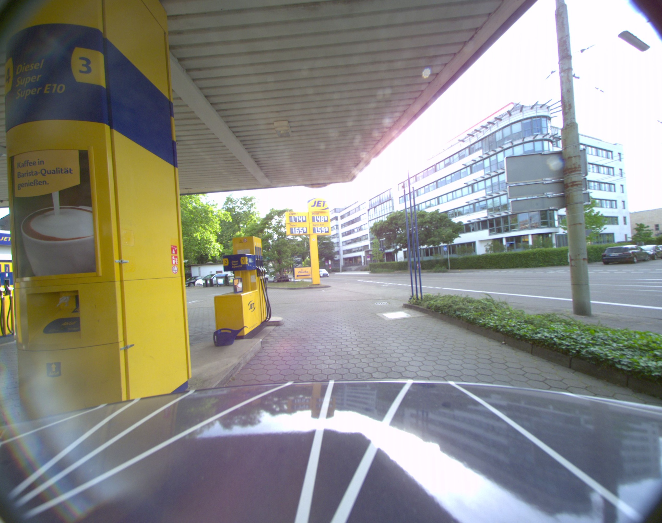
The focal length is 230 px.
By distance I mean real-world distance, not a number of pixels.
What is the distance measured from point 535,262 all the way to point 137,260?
31.7 metres

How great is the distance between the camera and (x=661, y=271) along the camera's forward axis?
14.8 m

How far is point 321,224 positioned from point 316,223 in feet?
1.56

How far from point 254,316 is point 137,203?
3.57 m

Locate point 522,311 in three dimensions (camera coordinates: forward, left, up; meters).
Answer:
(7.55, -6.17, -1.52)

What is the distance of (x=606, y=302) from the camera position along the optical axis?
8095 mm

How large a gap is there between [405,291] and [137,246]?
1456cm

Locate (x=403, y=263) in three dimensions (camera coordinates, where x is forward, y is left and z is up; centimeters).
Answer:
(4204, -1283, 10)

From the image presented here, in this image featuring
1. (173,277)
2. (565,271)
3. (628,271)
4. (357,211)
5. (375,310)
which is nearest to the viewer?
(173,277)

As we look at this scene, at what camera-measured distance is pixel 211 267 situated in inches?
1433

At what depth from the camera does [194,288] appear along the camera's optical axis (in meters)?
27.3

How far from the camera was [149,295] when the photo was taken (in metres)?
2.31

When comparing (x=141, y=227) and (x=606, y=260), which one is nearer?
(x=141, y=227)

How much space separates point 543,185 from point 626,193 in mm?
66658

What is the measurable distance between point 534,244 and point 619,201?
36.7 m

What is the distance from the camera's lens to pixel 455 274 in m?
24.4

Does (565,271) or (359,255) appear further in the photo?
(359,255)

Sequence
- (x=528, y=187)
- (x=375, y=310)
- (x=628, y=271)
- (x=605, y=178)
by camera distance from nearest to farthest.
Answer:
1. (x=528, y=187)
2. (x=375, y=310)
3. (x=628, y=271)
4. (x=605, y=178)

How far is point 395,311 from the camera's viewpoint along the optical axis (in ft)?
27.9

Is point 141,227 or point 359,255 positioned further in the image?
point 359,255

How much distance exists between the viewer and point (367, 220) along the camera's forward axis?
67000 millimetres

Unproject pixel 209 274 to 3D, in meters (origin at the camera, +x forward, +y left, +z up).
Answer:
(36.28, 19.13, -1.55)

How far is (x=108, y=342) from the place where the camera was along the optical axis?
6.11 ft
